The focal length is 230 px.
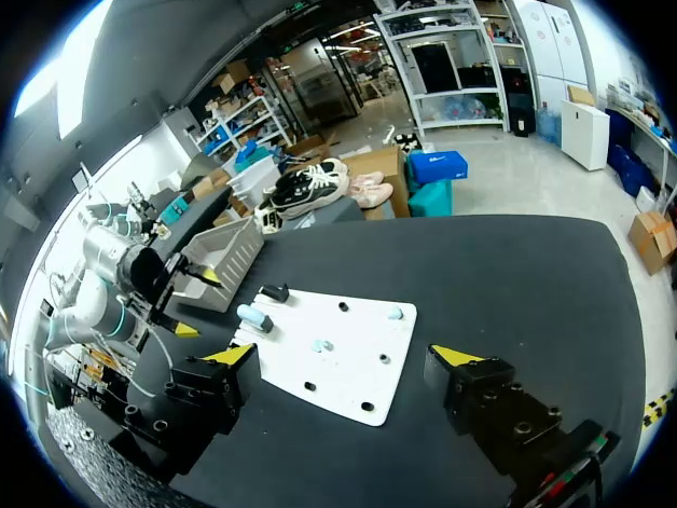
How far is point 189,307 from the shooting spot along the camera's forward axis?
534 millimetres

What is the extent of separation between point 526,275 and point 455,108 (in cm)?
298.1

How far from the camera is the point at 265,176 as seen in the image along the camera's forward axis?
1778 mm

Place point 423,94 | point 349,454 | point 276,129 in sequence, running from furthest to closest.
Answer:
point 276,129 → point 423,94 → point 349,454

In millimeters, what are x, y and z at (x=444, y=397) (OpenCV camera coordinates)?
(42, 56, 69)

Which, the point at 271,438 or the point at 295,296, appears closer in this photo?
the point at 271,438

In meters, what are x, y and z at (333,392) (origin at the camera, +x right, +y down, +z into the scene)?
(-0.007, 0.166, 0.238)

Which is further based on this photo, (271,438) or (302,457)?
(271,438)

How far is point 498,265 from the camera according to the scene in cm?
26.3

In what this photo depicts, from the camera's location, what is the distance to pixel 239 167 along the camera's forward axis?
239.7cm

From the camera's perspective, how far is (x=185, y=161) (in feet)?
13.137

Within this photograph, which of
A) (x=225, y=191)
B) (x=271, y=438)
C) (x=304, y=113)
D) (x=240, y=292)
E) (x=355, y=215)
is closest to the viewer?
(x=271, y=438)

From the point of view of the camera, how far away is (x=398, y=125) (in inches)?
121.72

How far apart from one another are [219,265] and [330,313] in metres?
0.272

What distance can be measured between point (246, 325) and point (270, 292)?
86mm

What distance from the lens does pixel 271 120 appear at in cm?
311.4

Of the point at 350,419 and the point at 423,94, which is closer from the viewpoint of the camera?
the point at 350,419

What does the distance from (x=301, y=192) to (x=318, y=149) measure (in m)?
2.072

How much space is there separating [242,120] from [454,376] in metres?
4.389

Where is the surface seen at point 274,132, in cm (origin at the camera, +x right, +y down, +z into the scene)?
(-105.5, -201.0, 325.4)

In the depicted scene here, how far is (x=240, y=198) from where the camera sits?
1773mm

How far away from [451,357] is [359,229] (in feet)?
1.242

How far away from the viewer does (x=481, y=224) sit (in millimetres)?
325
